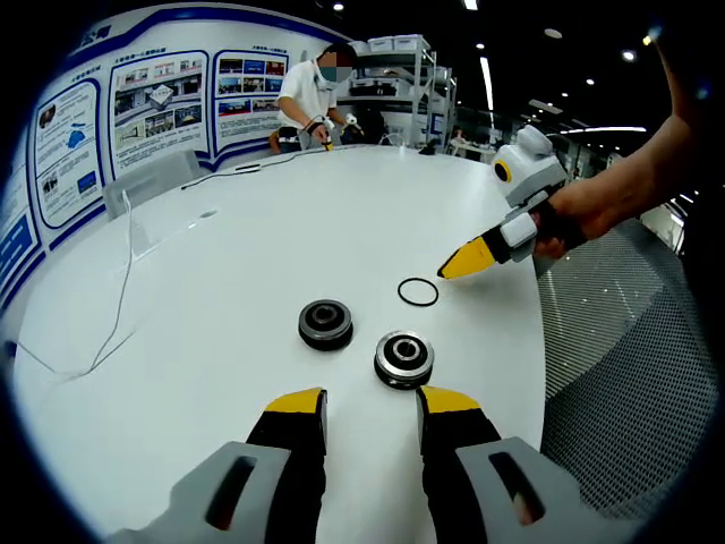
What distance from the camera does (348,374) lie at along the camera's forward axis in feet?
0.543

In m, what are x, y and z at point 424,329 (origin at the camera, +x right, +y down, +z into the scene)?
(0.049, 0.044, 0.205)

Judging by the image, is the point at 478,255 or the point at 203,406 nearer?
the point at 203,406

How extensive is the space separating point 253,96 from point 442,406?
2741 mm

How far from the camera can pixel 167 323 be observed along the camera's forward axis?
0.182 metres

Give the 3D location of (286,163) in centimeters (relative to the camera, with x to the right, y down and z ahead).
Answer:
(-34.2, -47.6, 87.3)

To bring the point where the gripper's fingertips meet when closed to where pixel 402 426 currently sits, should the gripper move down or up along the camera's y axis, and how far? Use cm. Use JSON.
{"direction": "down", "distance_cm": 3.7}

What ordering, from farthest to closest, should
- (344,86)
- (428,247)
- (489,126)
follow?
(489,126), (344,86), (428,247)

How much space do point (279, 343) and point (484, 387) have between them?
16.7 cm

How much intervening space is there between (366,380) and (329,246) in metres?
0.198

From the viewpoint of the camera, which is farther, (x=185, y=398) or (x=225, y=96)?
(x=225, y=96)

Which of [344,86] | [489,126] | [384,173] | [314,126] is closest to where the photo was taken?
[384,173]

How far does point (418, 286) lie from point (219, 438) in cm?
23.1

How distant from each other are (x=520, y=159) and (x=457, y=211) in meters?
0.275

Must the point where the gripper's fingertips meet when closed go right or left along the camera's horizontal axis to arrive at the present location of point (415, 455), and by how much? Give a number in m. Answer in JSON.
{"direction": "right", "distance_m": 0.025}

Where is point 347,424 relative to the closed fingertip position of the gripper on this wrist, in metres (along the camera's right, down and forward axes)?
(-0.017, 0.035, 0.018)

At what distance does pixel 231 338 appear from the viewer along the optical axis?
0.597 ft

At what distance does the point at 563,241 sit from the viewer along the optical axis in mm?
200

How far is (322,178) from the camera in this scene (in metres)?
0.625

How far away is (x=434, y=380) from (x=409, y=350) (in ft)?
0.105

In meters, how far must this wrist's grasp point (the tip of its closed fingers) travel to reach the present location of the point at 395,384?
0.043

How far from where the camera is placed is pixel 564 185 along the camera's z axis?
0.585ft

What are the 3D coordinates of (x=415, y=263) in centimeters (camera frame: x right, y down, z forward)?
(5.7, -1.9, 28.9)

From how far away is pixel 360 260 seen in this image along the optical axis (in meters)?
0.290

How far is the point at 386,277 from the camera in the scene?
0.264 m

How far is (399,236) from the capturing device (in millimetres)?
347

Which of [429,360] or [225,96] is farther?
[225,96]
